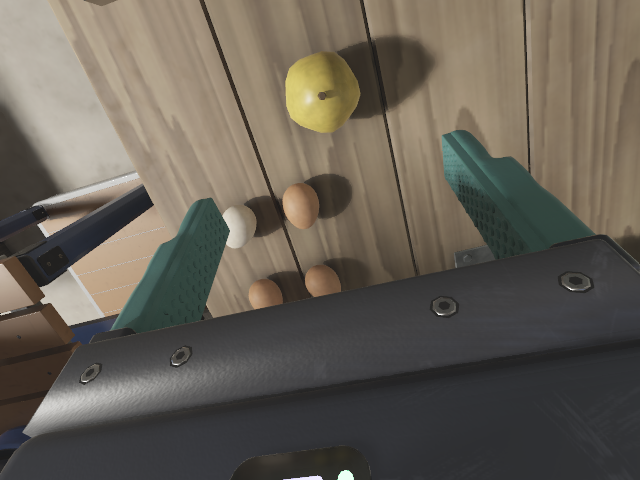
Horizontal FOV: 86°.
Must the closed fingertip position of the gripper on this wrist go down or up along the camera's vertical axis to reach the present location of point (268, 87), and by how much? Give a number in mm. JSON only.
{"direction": "up", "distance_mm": 140}

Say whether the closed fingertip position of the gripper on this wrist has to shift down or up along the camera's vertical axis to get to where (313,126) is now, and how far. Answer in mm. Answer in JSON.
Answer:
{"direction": "up", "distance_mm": 85}

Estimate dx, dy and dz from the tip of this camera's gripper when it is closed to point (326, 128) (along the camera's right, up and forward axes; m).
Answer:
(0.004, 0.083, 0.175)

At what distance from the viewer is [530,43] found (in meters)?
0.344

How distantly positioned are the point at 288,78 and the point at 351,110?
0.065m

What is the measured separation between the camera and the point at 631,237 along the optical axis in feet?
1.416

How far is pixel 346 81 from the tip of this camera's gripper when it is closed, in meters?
0.192

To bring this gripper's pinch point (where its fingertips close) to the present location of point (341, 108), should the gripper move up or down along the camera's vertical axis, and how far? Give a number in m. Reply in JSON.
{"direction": "up", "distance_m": 0.095}

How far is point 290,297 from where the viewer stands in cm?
48.1

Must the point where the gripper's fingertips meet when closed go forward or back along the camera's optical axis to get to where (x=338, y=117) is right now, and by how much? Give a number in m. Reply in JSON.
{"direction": "forward", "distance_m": 0.164}

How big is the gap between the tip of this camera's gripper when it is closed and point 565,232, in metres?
0.092

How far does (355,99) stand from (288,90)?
0.205 feet

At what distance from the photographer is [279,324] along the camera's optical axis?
66 millimetres

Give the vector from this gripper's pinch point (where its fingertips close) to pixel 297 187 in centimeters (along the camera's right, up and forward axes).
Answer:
(-2.8, 3.5, 23.1)

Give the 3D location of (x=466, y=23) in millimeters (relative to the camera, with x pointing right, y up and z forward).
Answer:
(145, 214, 337)

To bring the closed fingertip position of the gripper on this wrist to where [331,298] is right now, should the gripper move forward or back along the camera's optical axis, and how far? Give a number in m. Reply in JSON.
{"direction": "back", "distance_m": 0.084}

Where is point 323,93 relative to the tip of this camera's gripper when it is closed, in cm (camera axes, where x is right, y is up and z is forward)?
(0.0, 9.9, 13.5)

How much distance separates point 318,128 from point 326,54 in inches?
2.49

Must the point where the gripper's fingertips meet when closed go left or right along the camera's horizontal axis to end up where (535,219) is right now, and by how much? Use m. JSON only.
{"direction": "right", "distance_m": 0.051}

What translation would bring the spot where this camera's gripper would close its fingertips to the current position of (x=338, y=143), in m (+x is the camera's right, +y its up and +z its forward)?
(0.018, 0.086, 0.238)
